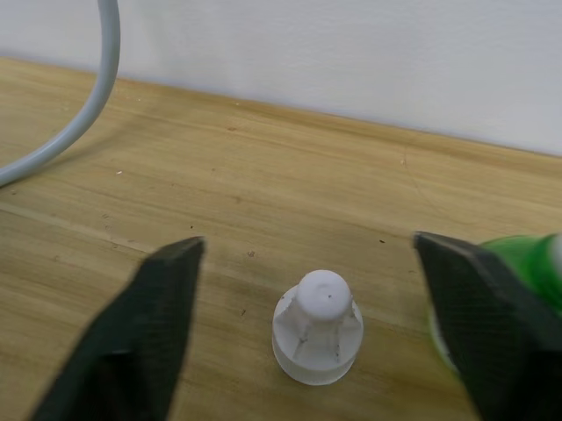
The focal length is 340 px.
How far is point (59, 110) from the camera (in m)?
0.181
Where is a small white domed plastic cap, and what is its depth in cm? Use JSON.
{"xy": [317, 326], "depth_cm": 9.0}
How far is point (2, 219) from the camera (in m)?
0.138
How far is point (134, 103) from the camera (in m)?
0.182
